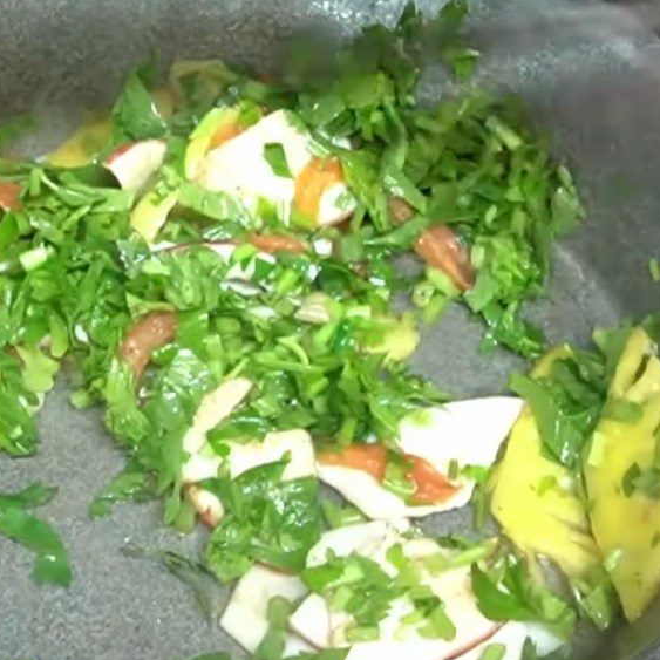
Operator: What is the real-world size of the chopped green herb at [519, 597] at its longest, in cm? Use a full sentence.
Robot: From one end to the other, the chopped green herb at [519, 597] is roughly 2.7 cm.
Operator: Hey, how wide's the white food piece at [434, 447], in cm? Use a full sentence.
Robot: From the image, the width of the white food piece at [434, 447] is estimated at 2.6 cm.
